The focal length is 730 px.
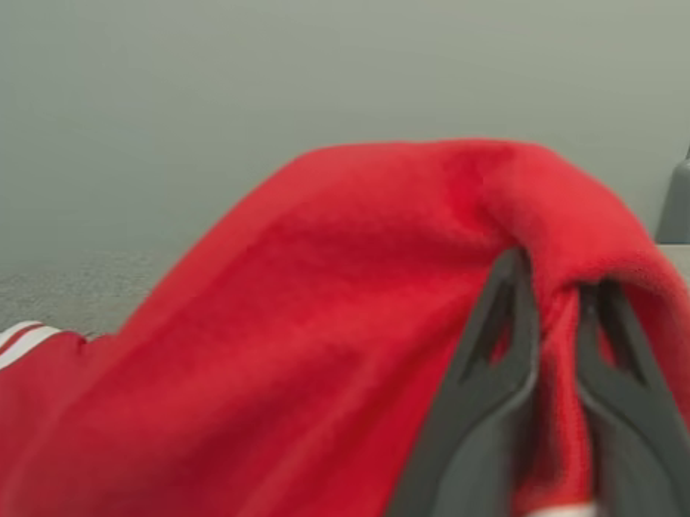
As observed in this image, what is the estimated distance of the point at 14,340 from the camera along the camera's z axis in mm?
334

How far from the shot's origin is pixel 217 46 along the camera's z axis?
2.076ft

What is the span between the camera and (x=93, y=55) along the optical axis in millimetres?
651

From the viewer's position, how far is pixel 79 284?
418 millimetres

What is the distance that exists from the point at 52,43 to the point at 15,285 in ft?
0.977

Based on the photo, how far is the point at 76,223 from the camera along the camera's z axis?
30.62 inches

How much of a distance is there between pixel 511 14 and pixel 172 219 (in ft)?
1.264

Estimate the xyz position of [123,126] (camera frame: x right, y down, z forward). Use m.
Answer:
(-0.188, -0.117, 0.694)

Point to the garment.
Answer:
(294,381)

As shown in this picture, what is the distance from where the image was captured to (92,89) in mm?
672

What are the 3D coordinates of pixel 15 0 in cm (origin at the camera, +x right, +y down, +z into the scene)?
(-24.9, -20.1, 62.5)

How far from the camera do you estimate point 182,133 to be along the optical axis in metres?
0.695

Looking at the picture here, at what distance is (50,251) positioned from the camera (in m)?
0.802

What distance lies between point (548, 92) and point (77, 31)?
15.43 inches
